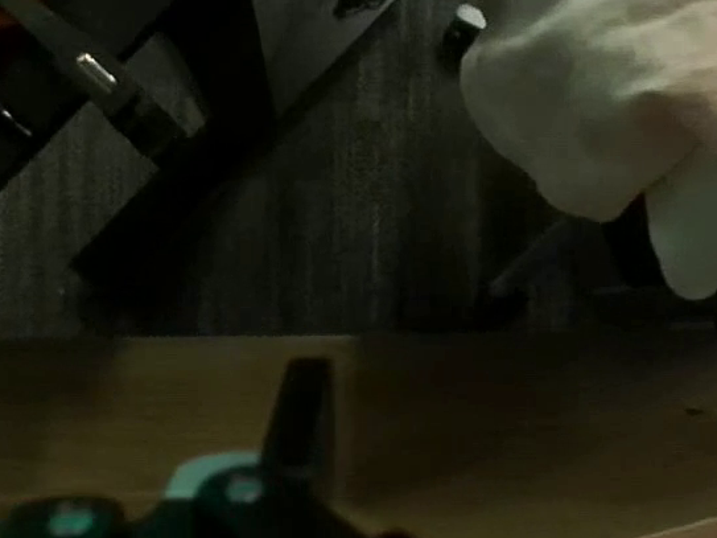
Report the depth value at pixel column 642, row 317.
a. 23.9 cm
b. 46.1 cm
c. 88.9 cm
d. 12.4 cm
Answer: c
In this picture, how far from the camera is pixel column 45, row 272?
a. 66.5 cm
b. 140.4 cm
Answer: b
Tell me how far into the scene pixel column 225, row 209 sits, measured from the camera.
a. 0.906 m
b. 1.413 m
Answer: b
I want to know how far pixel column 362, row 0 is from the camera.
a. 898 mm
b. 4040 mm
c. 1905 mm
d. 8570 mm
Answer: a
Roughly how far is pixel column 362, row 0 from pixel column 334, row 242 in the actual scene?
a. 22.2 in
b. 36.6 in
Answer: a
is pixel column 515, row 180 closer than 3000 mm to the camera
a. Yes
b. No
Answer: a
